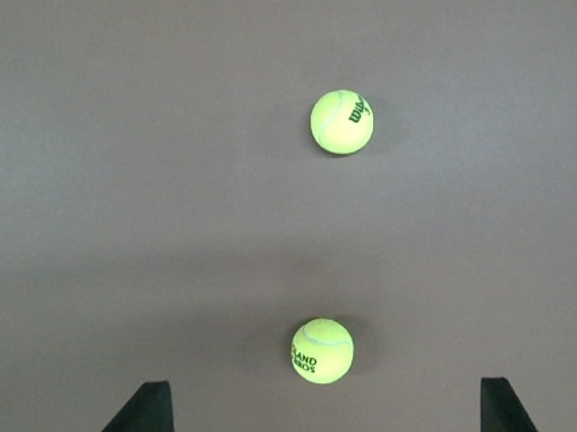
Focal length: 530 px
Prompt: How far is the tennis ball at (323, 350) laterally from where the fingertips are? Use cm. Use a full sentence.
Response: With respect to the gripper tips, the lateral displacement of the tennis ball at (323, 350) is 2.5 centimetres to the left.

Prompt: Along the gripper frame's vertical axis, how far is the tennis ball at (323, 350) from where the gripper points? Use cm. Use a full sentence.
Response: The up/down move of the end effector in its own frame that lines it up with the tennis ball at (323, 350) is 14.2 centimetres down.

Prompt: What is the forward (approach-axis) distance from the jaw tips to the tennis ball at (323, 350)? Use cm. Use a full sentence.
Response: The remaining forward travel before the fingers are even with the tennis ball at (323, 350) is 36.5 centimetres.

